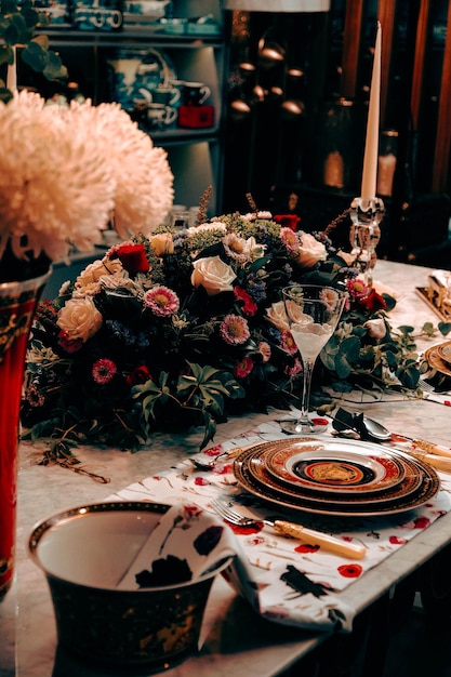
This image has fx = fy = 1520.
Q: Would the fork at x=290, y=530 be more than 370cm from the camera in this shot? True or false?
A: False.
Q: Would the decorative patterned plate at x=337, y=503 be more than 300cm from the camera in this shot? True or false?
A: False.
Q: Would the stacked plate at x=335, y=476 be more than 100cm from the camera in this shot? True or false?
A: True.
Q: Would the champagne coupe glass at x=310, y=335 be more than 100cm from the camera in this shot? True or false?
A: True.
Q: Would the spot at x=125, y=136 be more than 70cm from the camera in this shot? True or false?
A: True.
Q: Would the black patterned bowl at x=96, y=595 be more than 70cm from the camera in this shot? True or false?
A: True.
